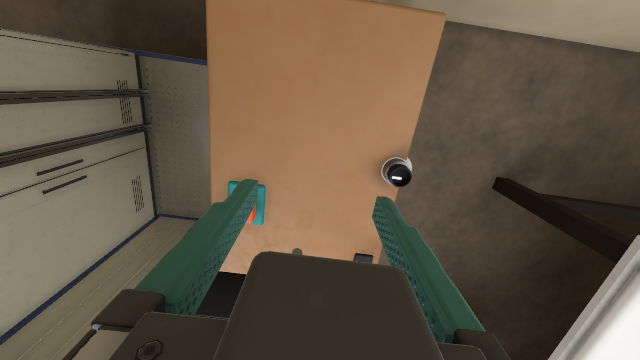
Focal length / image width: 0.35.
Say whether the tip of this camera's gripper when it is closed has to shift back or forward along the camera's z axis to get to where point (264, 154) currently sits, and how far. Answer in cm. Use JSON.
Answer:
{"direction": "forward", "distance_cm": 32.0}

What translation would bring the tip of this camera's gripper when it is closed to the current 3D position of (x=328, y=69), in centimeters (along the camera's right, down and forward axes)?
(1.7, -20.9, 26.3)

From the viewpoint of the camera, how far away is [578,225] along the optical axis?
898mm

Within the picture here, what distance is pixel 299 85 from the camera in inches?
17.37

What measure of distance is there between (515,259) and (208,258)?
6.450 ft

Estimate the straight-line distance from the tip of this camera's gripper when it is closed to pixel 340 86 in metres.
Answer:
0.331

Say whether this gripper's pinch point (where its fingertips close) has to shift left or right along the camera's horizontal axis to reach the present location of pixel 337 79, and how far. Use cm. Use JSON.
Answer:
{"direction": "right", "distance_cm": 3.4}

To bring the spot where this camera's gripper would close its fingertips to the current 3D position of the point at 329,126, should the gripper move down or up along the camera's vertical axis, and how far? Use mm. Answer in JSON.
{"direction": "up", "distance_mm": 116}

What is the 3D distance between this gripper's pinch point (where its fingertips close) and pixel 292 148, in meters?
0.328

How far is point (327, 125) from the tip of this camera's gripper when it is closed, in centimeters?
32.1

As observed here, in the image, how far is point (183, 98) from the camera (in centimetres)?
104.3

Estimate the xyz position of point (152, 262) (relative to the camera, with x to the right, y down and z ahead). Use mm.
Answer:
(-648, 319, 941)

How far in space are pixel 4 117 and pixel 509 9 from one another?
4.981 ft

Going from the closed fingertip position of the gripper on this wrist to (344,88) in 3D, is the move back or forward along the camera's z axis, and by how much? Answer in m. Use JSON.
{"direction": "forward", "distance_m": 0.274}

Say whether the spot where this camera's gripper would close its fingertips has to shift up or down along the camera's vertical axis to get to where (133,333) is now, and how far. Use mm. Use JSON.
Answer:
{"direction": "down", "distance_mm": 19}

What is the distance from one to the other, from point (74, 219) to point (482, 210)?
6.039ft

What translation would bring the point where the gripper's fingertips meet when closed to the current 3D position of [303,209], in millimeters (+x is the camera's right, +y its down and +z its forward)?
(-34, 52, 364)

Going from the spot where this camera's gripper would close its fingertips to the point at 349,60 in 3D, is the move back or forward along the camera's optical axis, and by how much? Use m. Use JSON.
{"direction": "forward", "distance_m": 0.257}

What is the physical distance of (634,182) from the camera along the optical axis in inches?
52.32

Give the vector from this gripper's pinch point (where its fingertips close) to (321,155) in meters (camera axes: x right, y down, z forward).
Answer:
(0.005, -0.062, 0.320)
